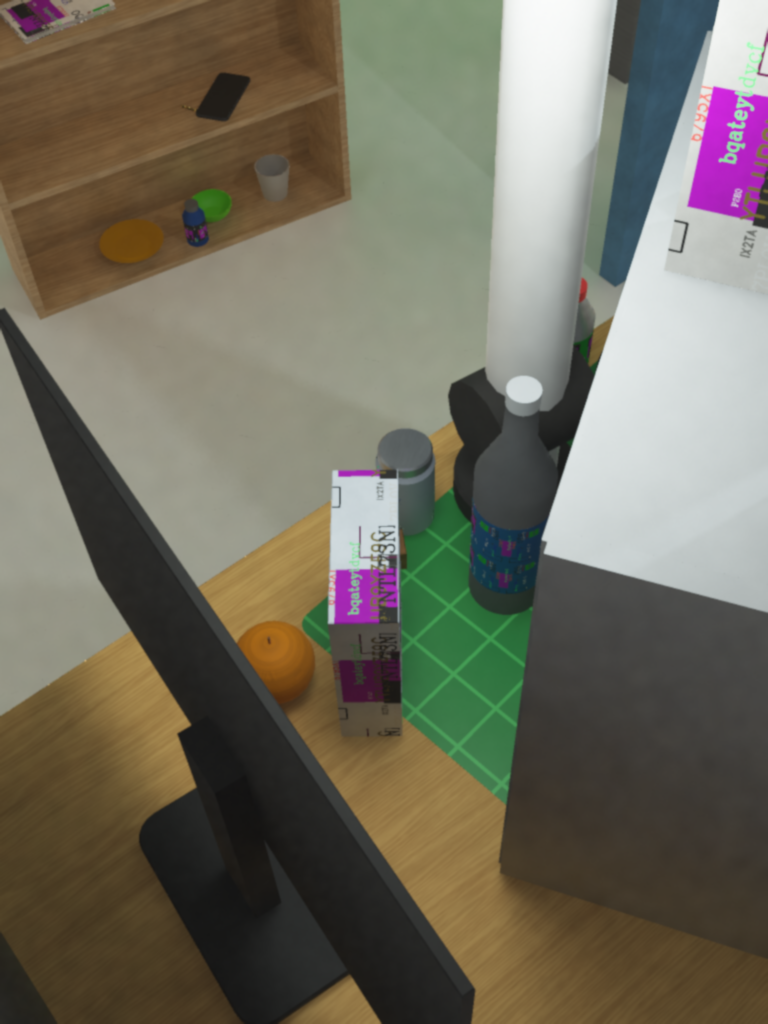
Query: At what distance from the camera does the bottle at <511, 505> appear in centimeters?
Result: around 111.8 centimeters
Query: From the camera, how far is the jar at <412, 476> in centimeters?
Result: around 124.5 centimeters
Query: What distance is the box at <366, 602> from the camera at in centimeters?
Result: around 103.5 centimeters
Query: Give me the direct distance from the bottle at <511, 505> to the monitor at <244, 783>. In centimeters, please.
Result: around 37.2 centimeters
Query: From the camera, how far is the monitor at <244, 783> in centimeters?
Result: around 88.4 centimeters
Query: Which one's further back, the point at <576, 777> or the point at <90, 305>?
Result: the point at <90, 305>
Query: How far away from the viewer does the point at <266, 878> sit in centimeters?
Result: around 103.4 centimeters
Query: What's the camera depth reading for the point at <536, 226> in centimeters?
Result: around 101.3 centimeters
